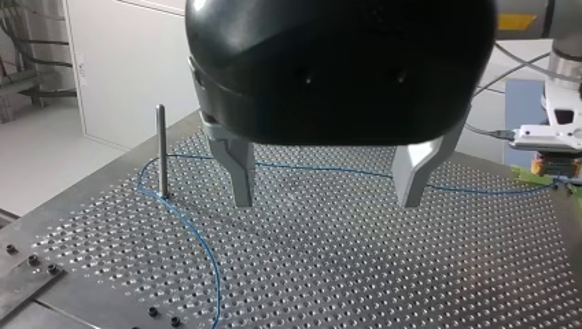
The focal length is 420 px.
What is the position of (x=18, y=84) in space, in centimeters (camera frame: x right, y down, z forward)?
(-135.9, -45.8, 204.6)

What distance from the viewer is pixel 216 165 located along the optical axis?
0.77 metres

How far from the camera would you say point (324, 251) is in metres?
0.61

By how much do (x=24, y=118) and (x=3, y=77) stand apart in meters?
0.23

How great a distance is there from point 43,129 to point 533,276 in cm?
220.0

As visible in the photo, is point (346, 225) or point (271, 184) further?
point (271, 184)

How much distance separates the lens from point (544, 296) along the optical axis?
599 millimetres

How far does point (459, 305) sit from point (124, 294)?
431mm

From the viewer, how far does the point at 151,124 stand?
186.5cm

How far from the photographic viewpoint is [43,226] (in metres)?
0.57

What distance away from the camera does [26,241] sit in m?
0.55

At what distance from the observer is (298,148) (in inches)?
33.97

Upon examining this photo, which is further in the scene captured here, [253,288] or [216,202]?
[216,202]

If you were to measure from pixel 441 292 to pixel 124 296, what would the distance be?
412 mm

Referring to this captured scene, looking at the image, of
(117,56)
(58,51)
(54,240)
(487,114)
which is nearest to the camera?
(54,240)

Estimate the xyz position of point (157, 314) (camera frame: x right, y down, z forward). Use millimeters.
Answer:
(-160, 158, 483)

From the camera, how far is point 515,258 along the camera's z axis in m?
0.66

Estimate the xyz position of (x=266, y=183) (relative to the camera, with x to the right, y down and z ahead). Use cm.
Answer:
(-5.1, 1.0, 74.0)

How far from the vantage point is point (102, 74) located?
6.008ft

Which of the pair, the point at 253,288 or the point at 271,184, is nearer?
the point at 253,288

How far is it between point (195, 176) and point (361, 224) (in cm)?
29.7

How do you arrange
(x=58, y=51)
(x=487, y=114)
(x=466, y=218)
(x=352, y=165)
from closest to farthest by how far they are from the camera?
1. (x=466, y=218)
2. (x=352, y=165)
3. (x=487, y=114)
4. (x=58, y=51)

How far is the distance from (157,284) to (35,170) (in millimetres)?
1613
